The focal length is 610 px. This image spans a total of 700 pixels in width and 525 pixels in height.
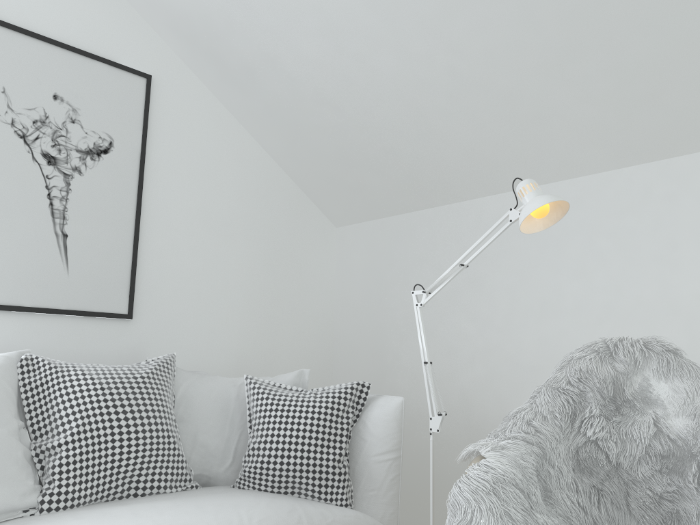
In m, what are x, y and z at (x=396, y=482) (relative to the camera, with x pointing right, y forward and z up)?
(0.15, 2.00, -0.72)

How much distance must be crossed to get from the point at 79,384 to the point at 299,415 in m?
0.70

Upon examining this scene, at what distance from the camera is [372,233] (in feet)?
10.4

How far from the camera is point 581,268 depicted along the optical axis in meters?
2.35

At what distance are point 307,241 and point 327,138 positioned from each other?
0.63 metres

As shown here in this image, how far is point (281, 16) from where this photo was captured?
93.0 inches

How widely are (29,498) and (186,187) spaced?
4.89 ft

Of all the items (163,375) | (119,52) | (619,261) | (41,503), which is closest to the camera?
(41,503)

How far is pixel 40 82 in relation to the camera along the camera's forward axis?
2336 mm

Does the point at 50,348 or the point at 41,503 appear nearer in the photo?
the point at 41,503

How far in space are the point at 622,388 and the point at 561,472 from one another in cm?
30

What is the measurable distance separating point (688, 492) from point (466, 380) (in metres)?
1.26

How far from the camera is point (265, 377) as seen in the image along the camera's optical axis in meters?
2.34

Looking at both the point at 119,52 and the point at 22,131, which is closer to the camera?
the point at 22,131

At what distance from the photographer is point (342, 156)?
288 cm

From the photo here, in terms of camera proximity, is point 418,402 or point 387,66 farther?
point 418,402

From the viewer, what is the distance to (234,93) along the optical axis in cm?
284

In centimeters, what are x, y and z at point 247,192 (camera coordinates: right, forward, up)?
(-51, 298, 34)

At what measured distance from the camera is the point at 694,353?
203cm

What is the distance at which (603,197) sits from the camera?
2324 mm

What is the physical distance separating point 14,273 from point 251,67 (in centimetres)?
127

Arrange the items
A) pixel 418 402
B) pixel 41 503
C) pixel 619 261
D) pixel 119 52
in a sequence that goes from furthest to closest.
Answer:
pixel 418 402 > pixel 119 52 > pixel 619 261 > pixel 41 503

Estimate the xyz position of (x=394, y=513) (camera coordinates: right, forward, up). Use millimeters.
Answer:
(144, 1976, -817)
